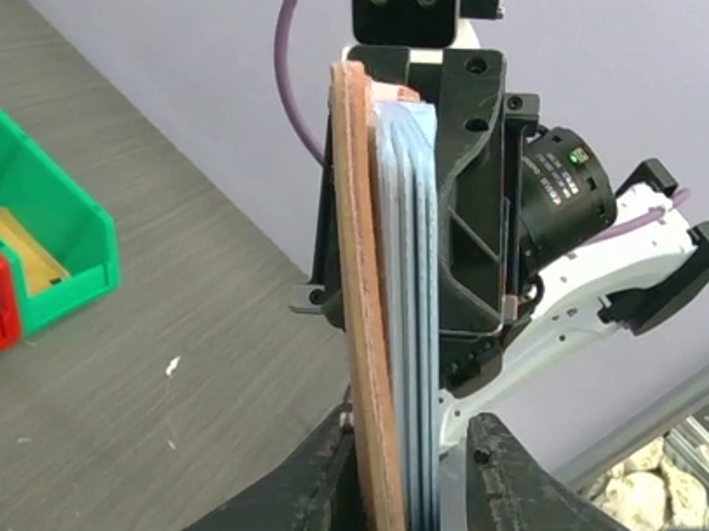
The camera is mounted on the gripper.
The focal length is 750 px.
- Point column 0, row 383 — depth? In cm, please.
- 61.4 cm, roughly.
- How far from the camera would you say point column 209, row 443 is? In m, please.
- 0.700 m from the camera.
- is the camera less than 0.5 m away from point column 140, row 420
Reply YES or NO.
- NO
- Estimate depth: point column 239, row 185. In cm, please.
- Point column 239, row 185 sits about 100.2 cm away.
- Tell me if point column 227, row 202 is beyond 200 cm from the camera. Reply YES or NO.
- NO
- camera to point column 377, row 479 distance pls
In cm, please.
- It's 10.2 cm away.
